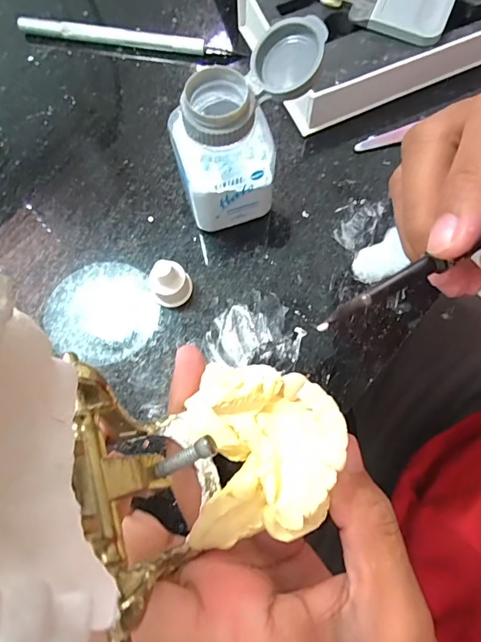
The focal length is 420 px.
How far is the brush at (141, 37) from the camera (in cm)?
25.0
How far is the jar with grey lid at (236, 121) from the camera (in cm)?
18.9
